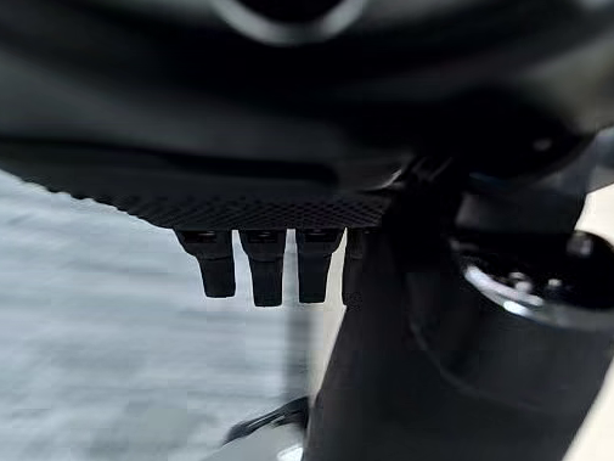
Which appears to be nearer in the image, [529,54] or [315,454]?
[529,54]

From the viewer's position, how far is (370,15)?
47 mm

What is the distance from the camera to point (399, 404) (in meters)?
0.067

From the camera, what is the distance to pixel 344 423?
7.7cm

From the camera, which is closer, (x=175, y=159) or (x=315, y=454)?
(x=175, y=159)

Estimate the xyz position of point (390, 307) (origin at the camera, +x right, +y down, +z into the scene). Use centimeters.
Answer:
(1.5, 1.4, 6.6)

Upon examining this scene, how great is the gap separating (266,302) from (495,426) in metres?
0.117

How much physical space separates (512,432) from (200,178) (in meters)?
0.068

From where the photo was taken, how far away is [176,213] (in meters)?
0.082

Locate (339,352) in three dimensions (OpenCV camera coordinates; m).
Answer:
(0.007, 0.027, 0.081)

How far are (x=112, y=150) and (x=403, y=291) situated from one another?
0.053 m

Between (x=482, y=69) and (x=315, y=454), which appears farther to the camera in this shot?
(x=315, y=454)

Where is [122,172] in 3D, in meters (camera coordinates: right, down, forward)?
(-0.030, -0.009, 0.061)

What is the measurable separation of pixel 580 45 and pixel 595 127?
0.014m

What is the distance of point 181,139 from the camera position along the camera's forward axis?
0.186 ft

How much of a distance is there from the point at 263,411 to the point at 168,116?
1.951 feet

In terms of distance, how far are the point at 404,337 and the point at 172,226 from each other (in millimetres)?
62

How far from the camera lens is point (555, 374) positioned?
0.054 m

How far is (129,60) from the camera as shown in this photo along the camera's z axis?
0.048 m

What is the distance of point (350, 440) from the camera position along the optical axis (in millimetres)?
77

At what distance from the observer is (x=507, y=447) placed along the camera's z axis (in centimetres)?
6.0
